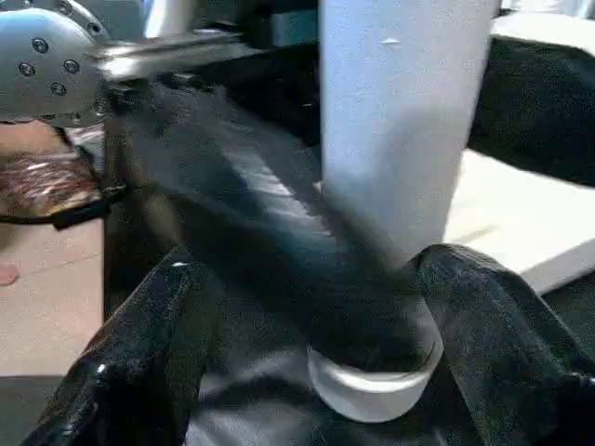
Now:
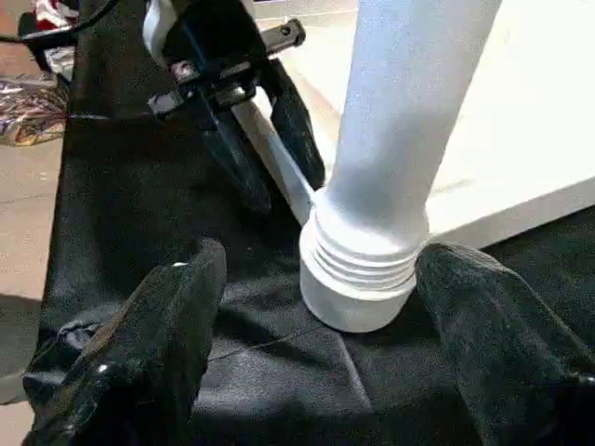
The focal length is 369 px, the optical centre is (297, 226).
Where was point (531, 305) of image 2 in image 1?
on the gripper
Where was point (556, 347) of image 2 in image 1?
on the gripper
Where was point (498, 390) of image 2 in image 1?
on the gripper
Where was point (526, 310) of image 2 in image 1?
on the gripper
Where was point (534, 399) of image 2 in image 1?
on the gripper
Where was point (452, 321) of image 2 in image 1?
on the gripper
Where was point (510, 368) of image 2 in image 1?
on the gripper
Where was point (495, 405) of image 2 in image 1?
on the gripper
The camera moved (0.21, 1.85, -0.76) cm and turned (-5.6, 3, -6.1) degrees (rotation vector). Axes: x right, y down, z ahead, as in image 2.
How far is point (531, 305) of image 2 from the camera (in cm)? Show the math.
In image 1: it moves with the camera, so can't triangulate
Depth by eye ≈ 7.0 cm
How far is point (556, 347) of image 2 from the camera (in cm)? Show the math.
In image 1: it moves with the camera, so can't triangulate
Depth by eye ≈ 6.1 cm
